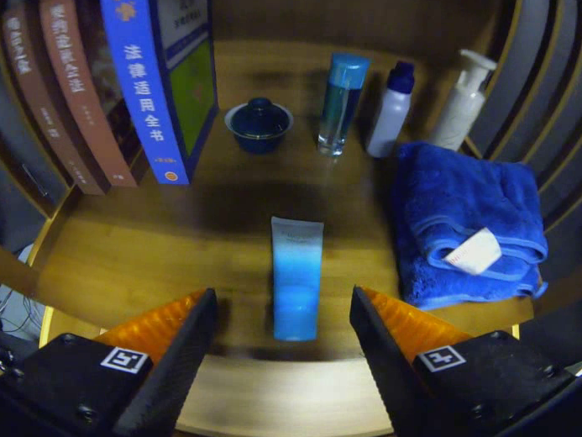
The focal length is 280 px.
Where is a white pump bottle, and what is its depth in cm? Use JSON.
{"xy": [462, 100], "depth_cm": 25.2}
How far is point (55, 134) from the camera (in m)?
0.18
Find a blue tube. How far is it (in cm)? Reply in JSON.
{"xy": [296, 278], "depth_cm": 19.6}
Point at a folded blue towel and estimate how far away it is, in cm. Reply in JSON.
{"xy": [464, 219], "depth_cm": 18.1}
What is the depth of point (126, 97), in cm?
18.5
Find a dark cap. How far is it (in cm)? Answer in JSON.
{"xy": [401, 78], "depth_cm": 25.1}
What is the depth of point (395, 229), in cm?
25.2
